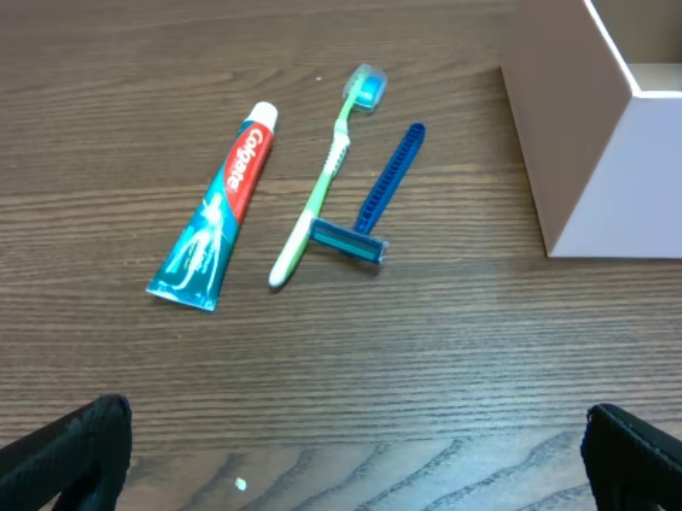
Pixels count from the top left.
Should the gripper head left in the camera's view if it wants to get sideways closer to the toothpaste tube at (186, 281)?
yes
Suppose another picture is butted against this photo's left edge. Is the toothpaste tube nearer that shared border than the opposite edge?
yes
